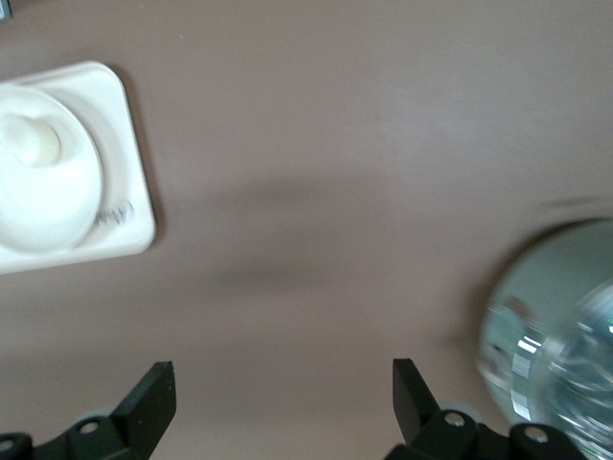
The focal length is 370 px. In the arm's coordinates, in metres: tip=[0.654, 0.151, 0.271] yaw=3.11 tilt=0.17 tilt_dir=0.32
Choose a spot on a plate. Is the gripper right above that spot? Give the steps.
Plate: at (50, 203)
Spot straight below the gripper: (335, 243)
Gap right in the image ≈ -0.354 m
Gap up in the image ≈ 0.045 m
Image right, in the arm's axes = (cos(yaw), sin(yaw)) = (cos(3.11), sin(3.11)) = (-1.000, 0.032)
Image up, in the arm's axes = (-sin(yaw), cos(yaw)) = (-0.032, -1.000)
Move = gap right × image right + gap up × image up = -0.354 × (-1.000, 0.032) + 0.045 × (-0.032, -1.000) = (0.353, -0.056) m
New position = tip + move = (0.654, 0.151) + (0.353, -0.056) = (1.007, 0.095) m
Length of the move = √(0.353² + (-0.056)²) = 0.357 m
Lined up (within 0.02 m)? 0.357 ≥ 0.02, so no
